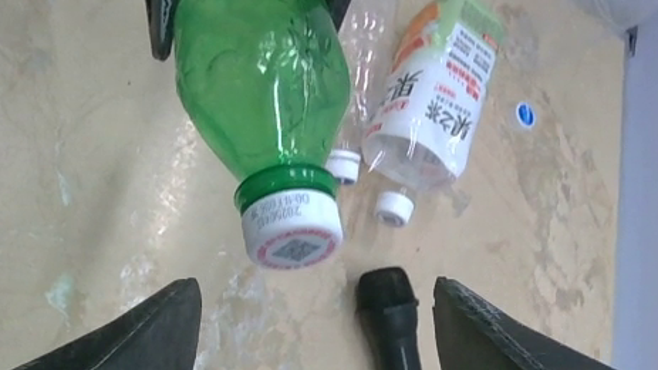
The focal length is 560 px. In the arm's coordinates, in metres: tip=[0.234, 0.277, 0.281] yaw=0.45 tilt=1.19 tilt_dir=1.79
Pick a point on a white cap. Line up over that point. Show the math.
White cap: at (292, 226)
Where the gripper would land: (121, 337)
Offset right in the image ≈ -0.004 m
Offset up in the image ≈ 0.019 m
Image right, in the arm's axes = (cos(yaw), sin(yaw)) = (cos(0.45), sin(0.45)) = (0.900, 0.435)
Image up, in the arm's axes = (-sin(yaw), cos(yaw)) = (-0.435, 0.900)
Move = offset right × image right + offset up × image up = -0.004 × (0.900, 0.435) + 0.019 × (-0.435, 0.900) = (-0.012, 0.015) m
New position = tip + move = (0.234, 0.277) + (-0.012, 0.015) = (0.222, 0.292) m
Distance to move = √((-0.012)² + 0.015²) = 0.019 m
Lined up before the move (within 0.02 m)? 0.019 < 0.02, so yes
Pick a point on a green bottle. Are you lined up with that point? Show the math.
Green bottle: at (263, 84)
Where the gripper would land: (121, 337)
Offset right in the image ≈ -0.011 m (measured parallel to the ground, though from here the point appears right of the landing spot)
Offset up in the image ≈ 0.065 m
Image right, in the arm's axes = (cos(yaw), sin(yaw)) = (cos(0.45), sin(0.45)) = (0.900, 0.435)
Image up, in the arm's axes = (-sin(yaw), cos(yaw)) = (-0.435, 0.900)
Move = offset right × image right + offset up × image up = -0.011 × (0.900, 0.435) + 0.065 × (-0.435, 0.900) = (-0.038, 0.054) m
New position = tip + move = (0.234, 0.277) + (-0.038, 0.054) = (0.196, 0.331) m
Distance to move = √((-0.038)² + 0.054²) = 0.066 m
Lined up (within 0.02 m)? 0.066 ≥ 0.02, so no
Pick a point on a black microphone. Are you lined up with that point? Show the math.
Black microphone: at (387, 305)
Where the gripper would land: (121, 337)
Offset right in the image ≈ 0.187 m
Offset up in the image ≈ 0.027 m
Image right, in the arm's axes = (cos(yaw), sin(yaw)) = (cos(0.45), sin(0.45)) = (0.900, 0.435)
Image up, in the arm's axes = (-sin(yaw), cos(yaw)) = (-0.435, 0.900)
Move = offset right × image right + offset up × image up = 0.187 × (0.900, 0.435) + 0.027 × (-0.435, 0.900) = (0.157, 0.106) m
New position = tip + move = (0.234, 0.277) + (0.157, 0.106) = (0.391, 0.383) m
Distance to move = √(0.157² + 0.106²) = 0.189 m
Lined up (within 0.02 m)? 0.189 ≥ 0.02, so no
